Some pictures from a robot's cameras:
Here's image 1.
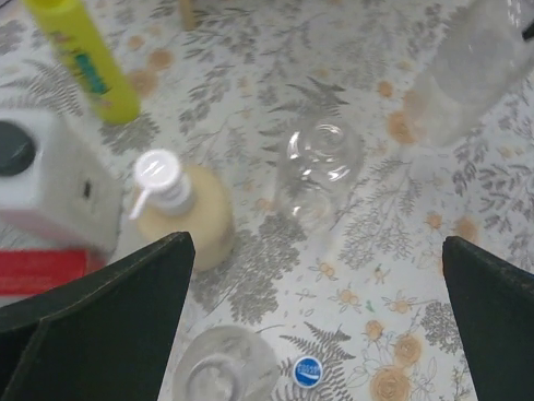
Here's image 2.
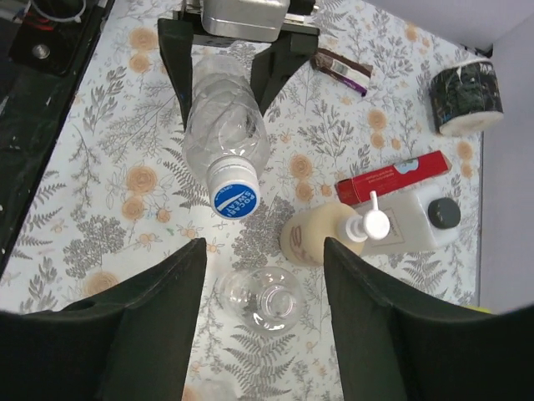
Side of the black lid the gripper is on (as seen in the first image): right
